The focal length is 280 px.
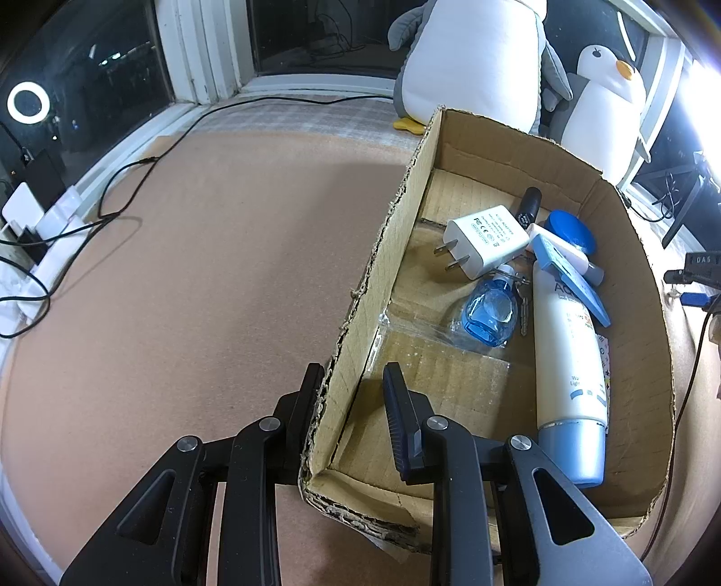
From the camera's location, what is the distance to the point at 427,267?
0.543ft

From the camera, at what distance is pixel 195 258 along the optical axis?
17.2 centimetres

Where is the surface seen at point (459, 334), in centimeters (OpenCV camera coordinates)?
(5.5, 1.8, 14.3)

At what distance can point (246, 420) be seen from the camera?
0.122 metres

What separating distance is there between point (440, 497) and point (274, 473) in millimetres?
44

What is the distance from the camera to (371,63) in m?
0.319

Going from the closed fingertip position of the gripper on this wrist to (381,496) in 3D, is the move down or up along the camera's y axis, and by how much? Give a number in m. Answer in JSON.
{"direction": "down", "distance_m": 0.045}

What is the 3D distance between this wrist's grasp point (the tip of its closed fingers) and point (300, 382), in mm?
30

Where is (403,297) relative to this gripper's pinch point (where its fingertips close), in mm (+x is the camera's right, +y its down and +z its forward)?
(26, -36, 24)

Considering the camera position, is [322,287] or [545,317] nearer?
[545,317]

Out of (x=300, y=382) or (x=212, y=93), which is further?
(x=212, y=93)

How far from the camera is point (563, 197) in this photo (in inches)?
7.50

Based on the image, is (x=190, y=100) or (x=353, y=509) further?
(x=190, y=100)

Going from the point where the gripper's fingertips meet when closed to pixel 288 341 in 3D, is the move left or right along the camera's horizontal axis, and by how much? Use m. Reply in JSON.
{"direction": "left", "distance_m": 0.037}

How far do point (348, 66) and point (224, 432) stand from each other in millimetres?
499

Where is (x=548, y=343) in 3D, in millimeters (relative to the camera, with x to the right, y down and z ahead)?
(98, 22, 117)

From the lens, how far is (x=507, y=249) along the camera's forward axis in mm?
146

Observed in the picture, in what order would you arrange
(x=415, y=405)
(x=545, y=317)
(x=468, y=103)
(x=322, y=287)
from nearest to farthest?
(x=415, y=405) → (x=545, y=317) → (x=322, y=287) → (x=468, y=103)

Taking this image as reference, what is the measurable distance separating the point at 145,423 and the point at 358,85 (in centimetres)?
47.4

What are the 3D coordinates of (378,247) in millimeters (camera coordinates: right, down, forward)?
(7, -19, 97)

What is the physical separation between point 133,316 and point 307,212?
150mm

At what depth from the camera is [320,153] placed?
0.239 metres

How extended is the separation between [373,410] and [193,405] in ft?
0.316

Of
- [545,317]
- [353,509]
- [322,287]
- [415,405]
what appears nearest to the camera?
[353,509]

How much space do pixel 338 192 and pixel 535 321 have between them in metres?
0.168

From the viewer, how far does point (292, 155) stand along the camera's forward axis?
0.782ft

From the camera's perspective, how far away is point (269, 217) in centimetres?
19.2
